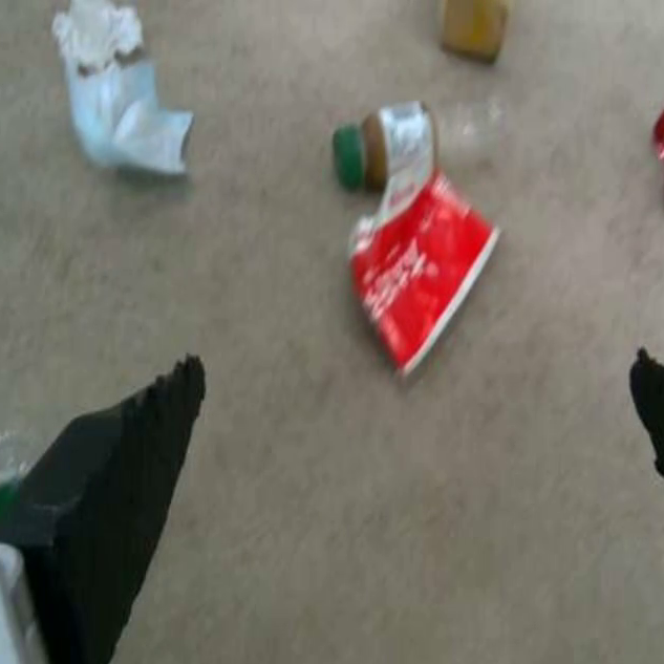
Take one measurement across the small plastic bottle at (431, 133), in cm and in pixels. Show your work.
Physical span ≈ 17.9 cm
Edge pixels: (334, 163), (503, 111)
Apparent span = √((503 − 334)² + (163 − 111)²) = 177 px
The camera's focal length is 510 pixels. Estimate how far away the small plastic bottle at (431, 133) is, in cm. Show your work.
Depth = focal length × physical span / apparent span = 510 × 17.9 / 177 = 51.6 cm
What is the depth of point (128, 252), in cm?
43.5
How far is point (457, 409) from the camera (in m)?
0.400
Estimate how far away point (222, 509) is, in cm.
34.4
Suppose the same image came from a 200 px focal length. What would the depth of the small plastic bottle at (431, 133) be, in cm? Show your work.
Depth = focal length × physical span / apparent span = 200 × 17.9 / 177 = 20.2 cm
